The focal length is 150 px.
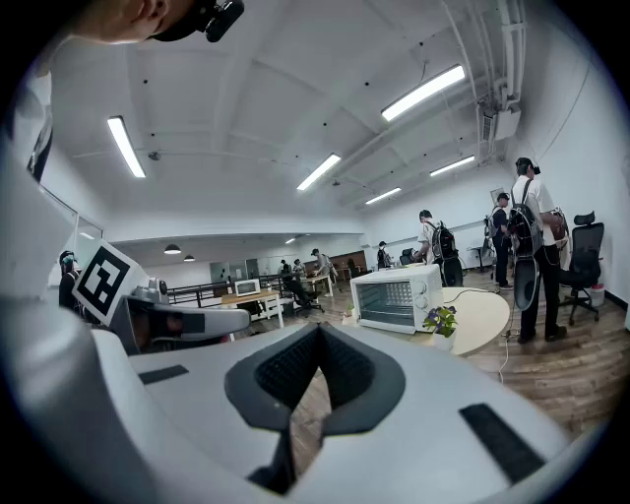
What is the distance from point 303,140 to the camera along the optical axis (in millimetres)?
2661

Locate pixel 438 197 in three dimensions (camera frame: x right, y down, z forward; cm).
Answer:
(370.0, -162.4, 374.8)

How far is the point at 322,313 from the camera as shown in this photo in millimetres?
3146

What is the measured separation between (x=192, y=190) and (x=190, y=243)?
8.373ft

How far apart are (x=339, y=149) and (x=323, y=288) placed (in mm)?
4109

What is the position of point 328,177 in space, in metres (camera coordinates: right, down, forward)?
(0.245, -1.954, 3.796)

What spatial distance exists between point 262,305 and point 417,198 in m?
5.64

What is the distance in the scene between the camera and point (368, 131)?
253.7 cm

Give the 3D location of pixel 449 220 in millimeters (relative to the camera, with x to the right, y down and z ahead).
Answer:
(3871, -883, 3552)

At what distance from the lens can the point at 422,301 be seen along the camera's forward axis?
1.652ft

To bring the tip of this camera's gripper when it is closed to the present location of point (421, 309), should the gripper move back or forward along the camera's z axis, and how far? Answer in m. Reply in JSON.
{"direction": "forward", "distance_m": 0.403}

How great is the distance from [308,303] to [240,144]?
376.1 centimetres

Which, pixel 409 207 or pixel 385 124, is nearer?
pixel 385 124

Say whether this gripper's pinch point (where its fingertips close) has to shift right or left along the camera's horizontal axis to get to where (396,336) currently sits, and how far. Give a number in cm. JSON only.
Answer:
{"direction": "right", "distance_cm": 34.9}

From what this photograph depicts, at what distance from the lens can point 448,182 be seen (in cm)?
343.8

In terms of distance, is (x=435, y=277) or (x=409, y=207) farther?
(x=409, y=207)

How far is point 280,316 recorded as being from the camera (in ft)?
8.30

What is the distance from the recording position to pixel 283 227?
12.917 ft

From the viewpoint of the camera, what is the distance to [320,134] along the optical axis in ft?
8.41

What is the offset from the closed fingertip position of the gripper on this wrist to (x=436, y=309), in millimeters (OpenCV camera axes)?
(429, 163, 326)

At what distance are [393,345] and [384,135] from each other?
3.69m

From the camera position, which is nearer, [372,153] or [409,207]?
[372,153]

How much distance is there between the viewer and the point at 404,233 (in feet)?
15.71

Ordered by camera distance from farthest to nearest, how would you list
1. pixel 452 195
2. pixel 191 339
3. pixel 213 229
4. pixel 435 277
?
pixel 452 195 > pixel 213 229 > pixel 435 277 > pixel 191 339

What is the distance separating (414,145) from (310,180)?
8.950 ft

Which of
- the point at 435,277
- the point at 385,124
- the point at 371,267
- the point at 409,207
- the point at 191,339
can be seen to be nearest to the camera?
the point at 191,339

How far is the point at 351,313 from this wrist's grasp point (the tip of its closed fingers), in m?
0.85
